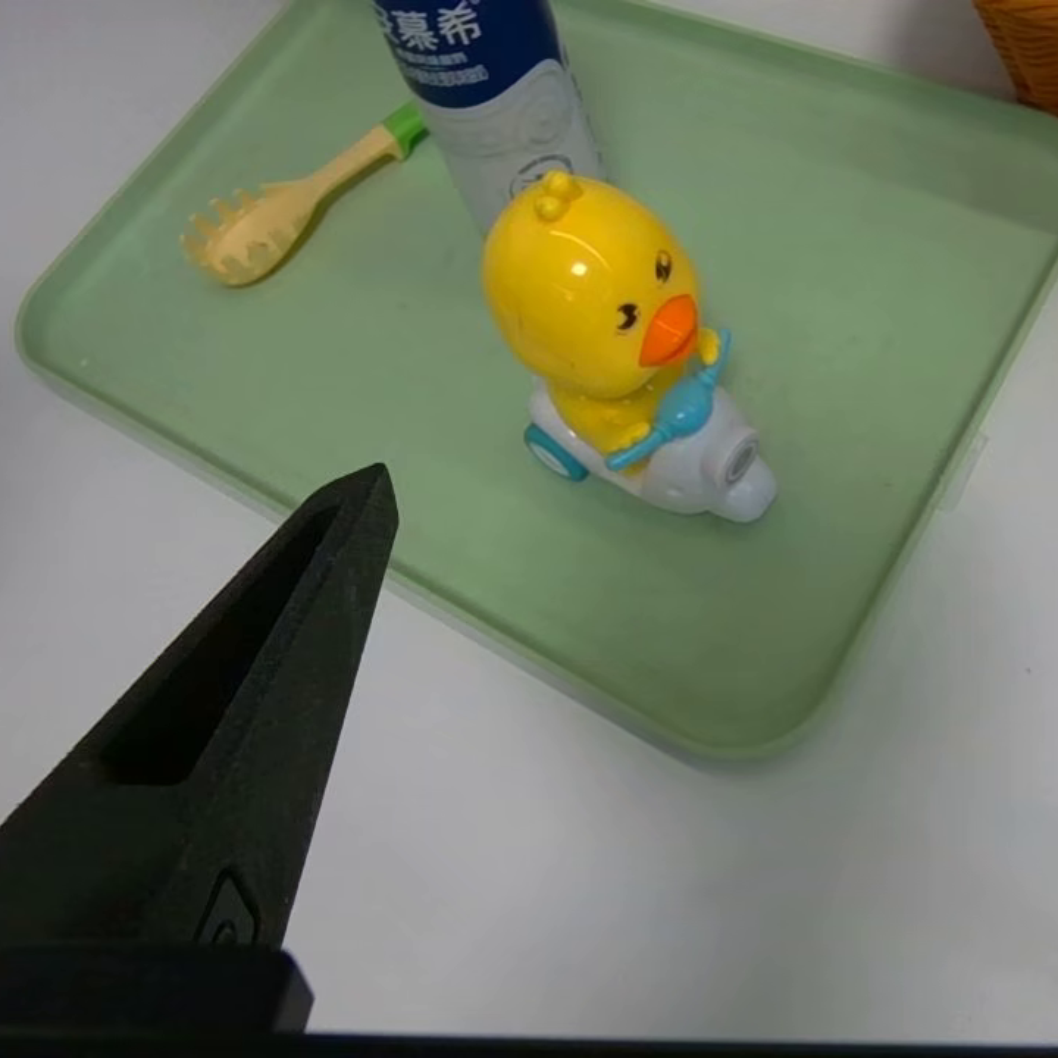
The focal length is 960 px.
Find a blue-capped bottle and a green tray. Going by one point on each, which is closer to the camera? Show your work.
Blue-capped bottle: pixel (479, 56), depth ≈ 26.2 cm
Green tray: pixel (872, 196), depth ≈ 36.3 cm
Compare the depths: 26.2 < 36.3
Closer: blue-capped bottle
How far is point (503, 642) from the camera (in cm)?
31.0
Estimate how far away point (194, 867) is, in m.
0.068
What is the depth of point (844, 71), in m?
0.383
